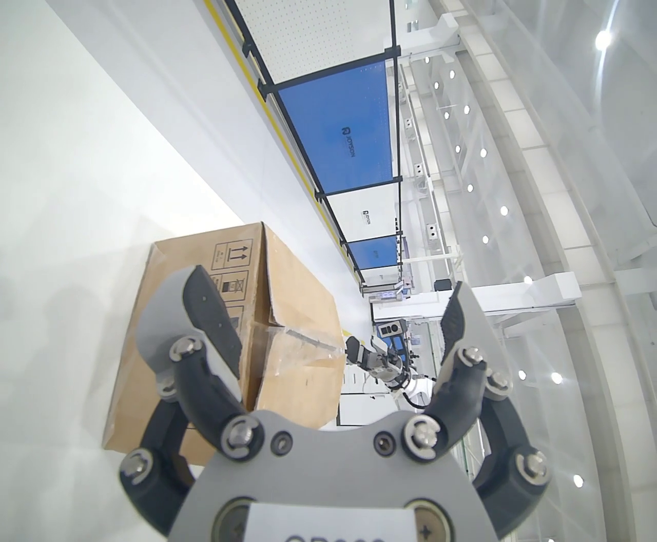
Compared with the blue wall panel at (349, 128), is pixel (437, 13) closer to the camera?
no

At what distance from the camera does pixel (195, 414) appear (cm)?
about 6.3 centimetres

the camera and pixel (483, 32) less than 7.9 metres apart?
yes

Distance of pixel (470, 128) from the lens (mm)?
about 5623 millimetres

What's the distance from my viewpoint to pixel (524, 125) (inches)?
about 173.2 inches

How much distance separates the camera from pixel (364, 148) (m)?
about 2.422 metres

